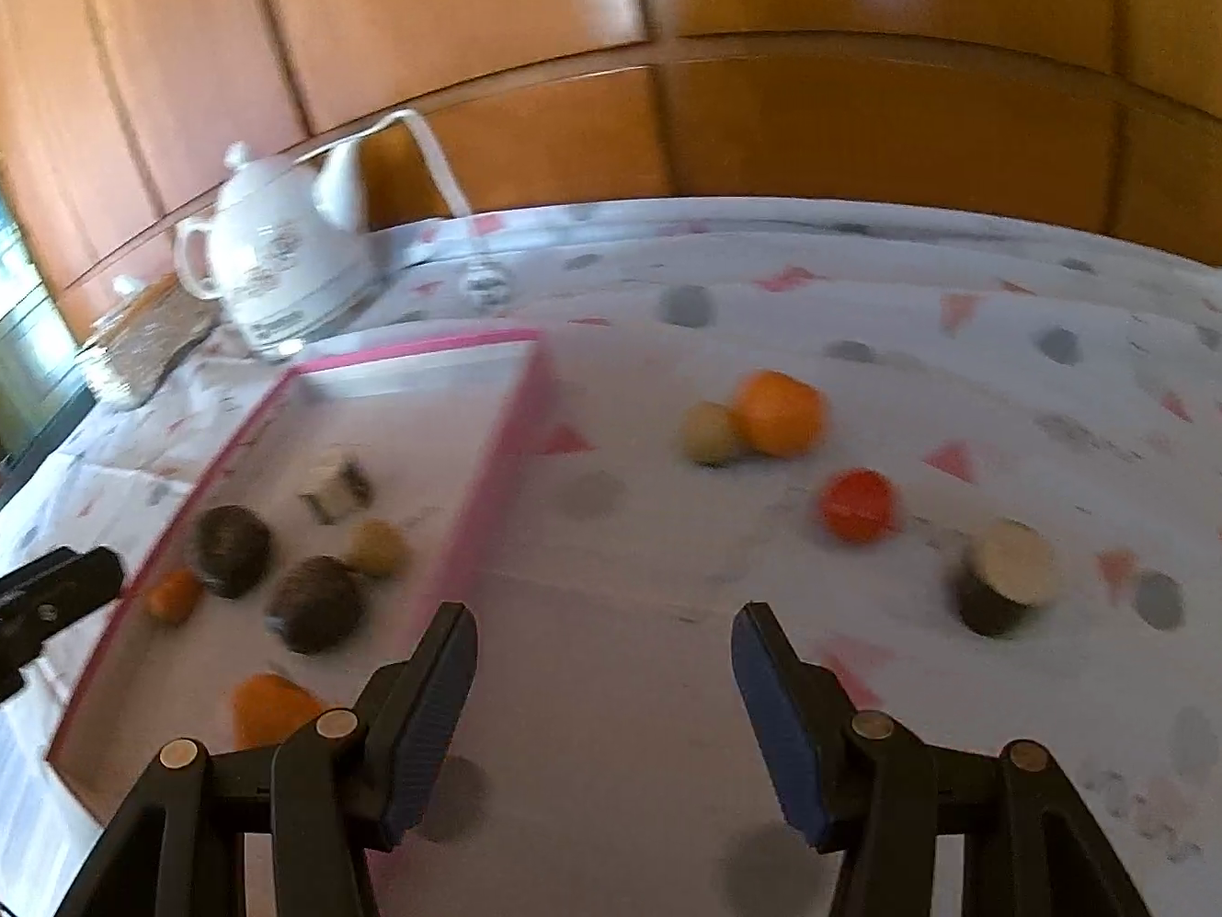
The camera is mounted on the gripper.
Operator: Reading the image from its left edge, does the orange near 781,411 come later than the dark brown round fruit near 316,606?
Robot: Yes
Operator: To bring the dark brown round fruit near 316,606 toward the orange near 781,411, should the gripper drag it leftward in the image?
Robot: No
